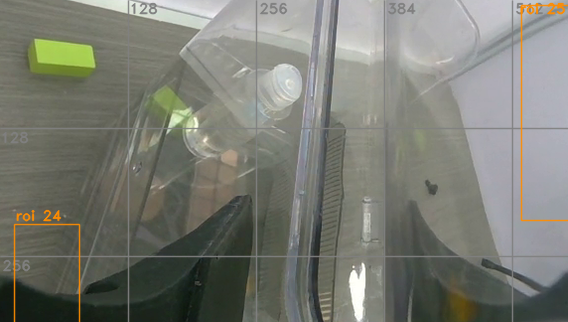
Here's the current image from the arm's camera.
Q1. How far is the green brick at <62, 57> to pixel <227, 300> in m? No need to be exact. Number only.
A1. 0.39

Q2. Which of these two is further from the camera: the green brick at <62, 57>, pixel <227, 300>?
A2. green brick at <62, 57>

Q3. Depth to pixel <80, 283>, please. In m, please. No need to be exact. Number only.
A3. 0.38

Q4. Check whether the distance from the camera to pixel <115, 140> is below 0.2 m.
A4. nope

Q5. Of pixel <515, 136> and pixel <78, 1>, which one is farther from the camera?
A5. pixel <515, 136>

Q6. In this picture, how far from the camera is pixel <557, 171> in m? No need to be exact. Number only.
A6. 0.83

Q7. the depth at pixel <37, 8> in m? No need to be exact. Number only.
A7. 0.44

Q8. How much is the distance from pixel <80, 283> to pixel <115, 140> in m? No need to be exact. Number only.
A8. 0.14

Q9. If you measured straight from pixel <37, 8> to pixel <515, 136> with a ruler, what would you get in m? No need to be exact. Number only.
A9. 0.87

